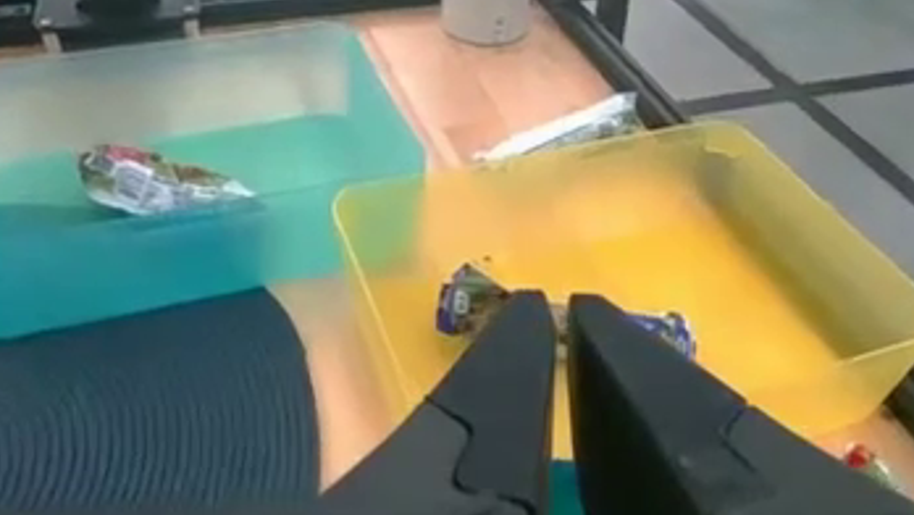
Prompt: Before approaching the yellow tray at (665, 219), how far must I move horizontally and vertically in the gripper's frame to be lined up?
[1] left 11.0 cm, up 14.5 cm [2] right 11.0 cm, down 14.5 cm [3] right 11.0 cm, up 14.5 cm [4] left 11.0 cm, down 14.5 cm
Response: [2]

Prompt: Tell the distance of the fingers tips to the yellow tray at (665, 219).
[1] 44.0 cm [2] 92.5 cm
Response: [1]

